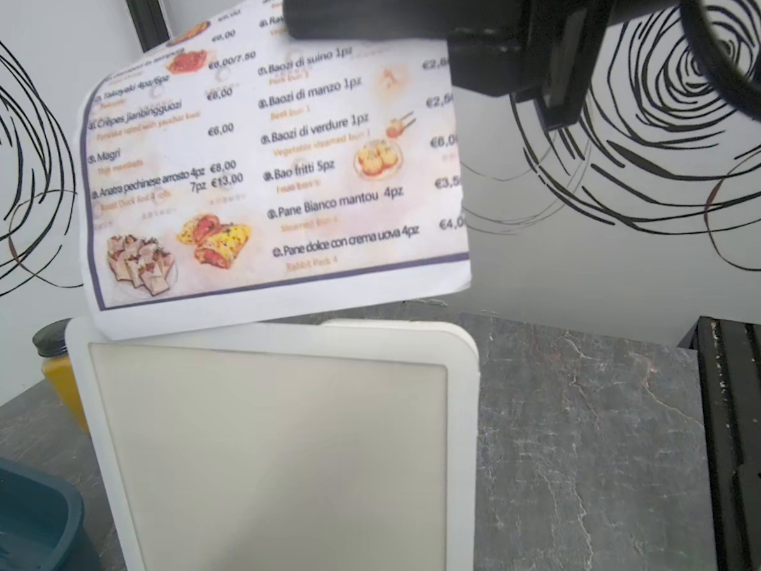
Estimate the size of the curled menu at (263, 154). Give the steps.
Real size ≈ 11.3 cm
Edge pixels: (242, 2), (287, 317)
Size in pixels = √((287 - 242)² + (317 - 2)²) = 318 px
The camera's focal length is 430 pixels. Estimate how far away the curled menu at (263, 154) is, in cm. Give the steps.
Depth = focal length × real size / size in pixels = 430 × 11.3 / 318 = 15.3 cm
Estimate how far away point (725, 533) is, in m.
0.293
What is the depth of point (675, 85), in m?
0.389
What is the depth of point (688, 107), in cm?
39.4
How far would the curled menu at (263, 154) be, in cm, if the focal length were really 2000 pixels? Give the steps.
Depth = focal length × real size / size in pixels = 2000 × 11.3 / 318 = 71.1 cm
